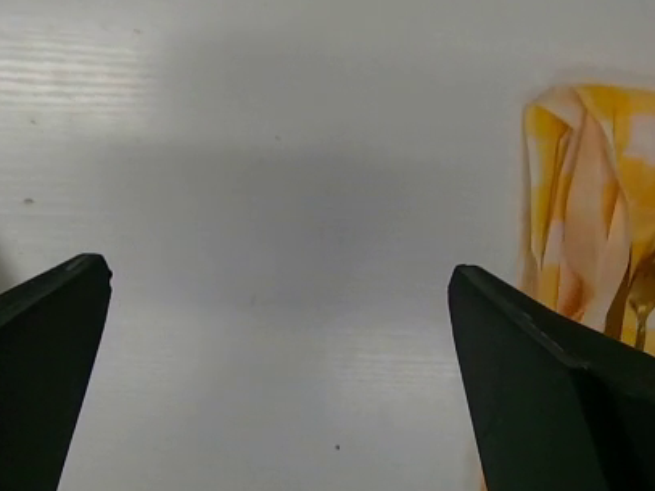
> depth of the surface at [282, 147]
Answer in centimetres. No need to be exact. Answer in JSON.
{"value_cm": 31}
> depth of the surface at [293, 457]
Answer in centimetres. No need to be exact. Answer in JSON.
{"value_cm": 36}
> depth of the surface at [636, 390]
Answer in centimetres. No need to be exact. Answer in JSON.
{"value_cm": 8}
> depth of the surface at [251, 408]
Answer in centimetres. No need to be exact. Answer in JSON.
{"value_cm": 34}
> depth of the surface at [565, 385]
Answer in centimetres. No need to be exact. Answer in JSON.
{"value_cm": 9}
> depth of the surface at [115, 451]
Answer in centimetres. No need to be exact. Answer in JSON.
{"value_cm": 33}
